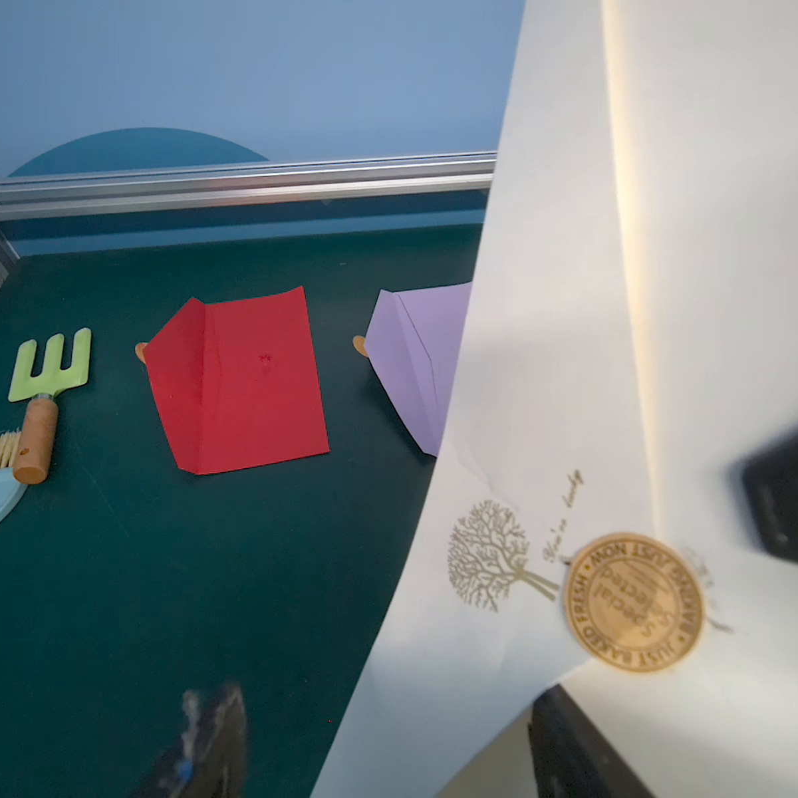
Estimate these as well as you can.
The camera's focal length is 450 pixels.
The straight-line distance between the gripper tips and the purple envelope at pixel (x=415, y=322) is 40.3cm.
